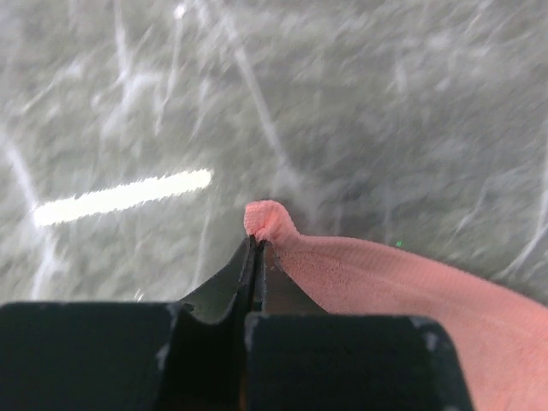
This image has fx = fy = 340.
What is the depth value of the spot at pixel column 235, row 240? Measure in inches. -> 6 in
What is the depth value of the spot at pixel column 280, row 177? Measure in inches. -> 6 in
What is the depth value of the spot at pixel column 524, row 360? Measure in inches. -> 7 in
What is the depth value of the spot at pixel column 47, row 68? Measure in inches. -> 6 in
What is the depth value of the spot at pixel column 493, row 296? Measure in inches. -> 6 in
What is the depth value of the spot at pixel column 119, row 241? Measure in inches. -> 6 in
